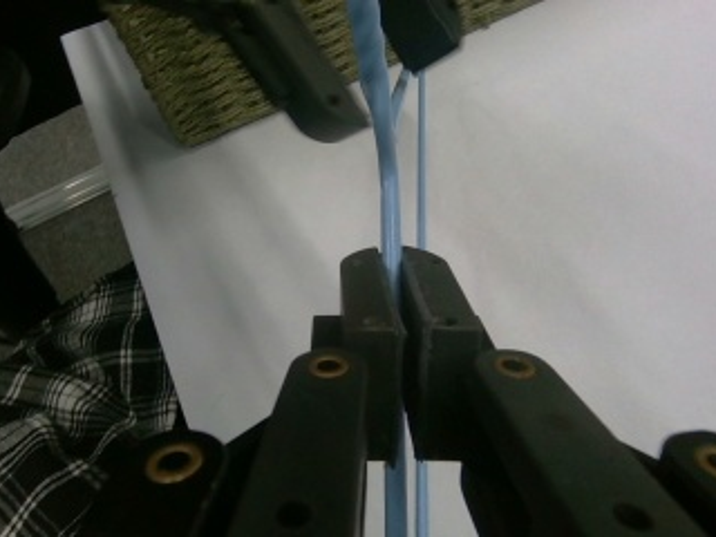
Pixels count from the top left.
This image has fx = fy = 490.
<question>Compared to the surface at (385, 421), how much farther from the lens is the surface at (173, 251) in inches? Format: JSON</question>
<answer>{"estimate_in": 8.3}</answer>
<question>The surface at (66, 121) or the surface at (515, 133), farther from camera? Format: JSON</question>
<answer>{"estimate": "surface at (66, 121)"}</answer>
<question>Where along the depth axis is the surface at (603, 236), counting from the camera in inches? Format: JSON</question>
<answer>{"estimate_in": 10.6}</answer>
<question>So how far away from us is the surface at (450, 493) in this picture in inches? Format: JSON</question>
<answer>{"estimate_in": 8.4}</answer>
<question>Tell me the distance between the camera and the surface at (336, 50). (Unit: inches) Format: JSON</question>
<answer>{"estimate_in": 12.6}</answer>
<question>In three-dimensional space, how far apart are the surface at (66, 121) and the surface at (173, 251) in inches? Format: JSON</question>
<answer>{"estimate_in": 49.0}</answer>
